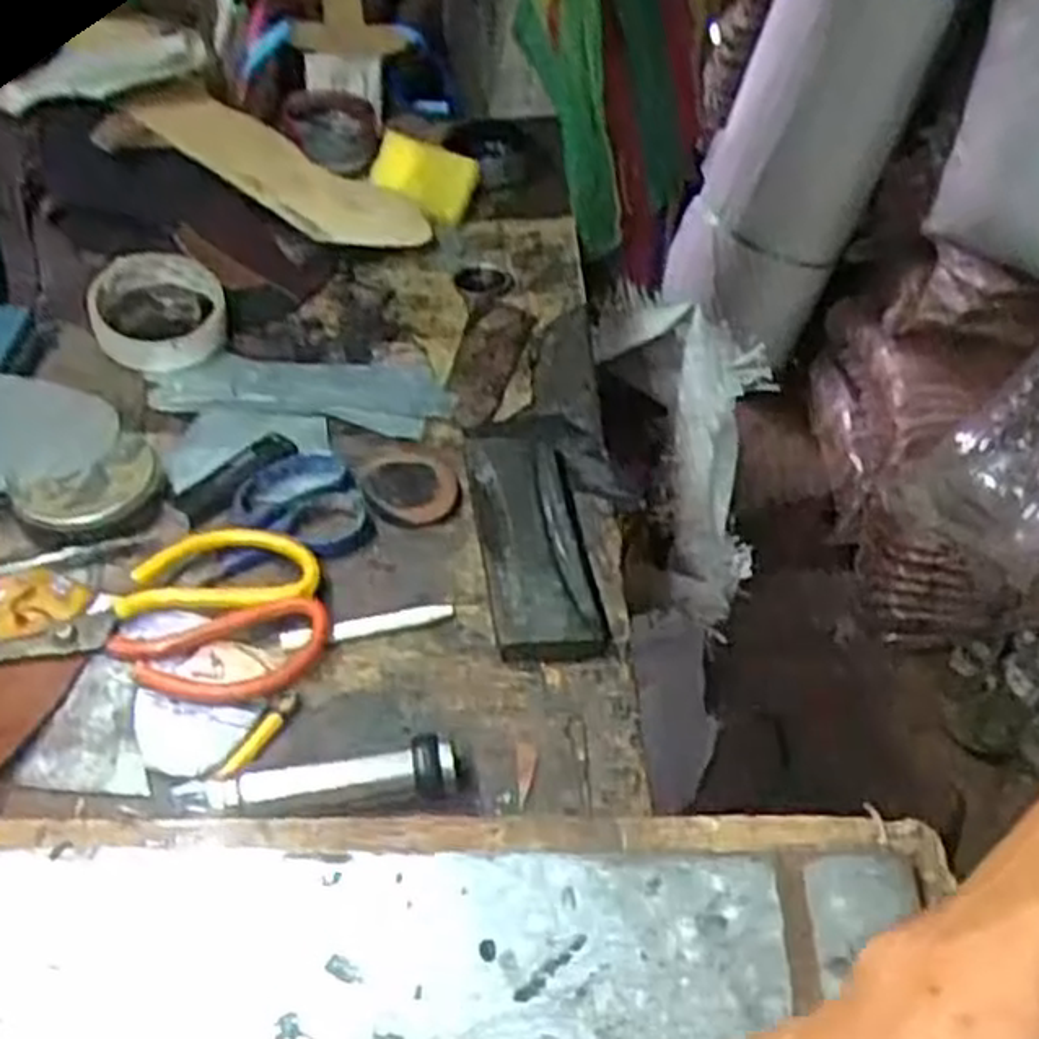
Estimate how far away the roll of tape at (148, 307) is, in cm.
73.1
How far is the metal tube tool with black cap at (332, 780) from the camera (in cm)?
48.0
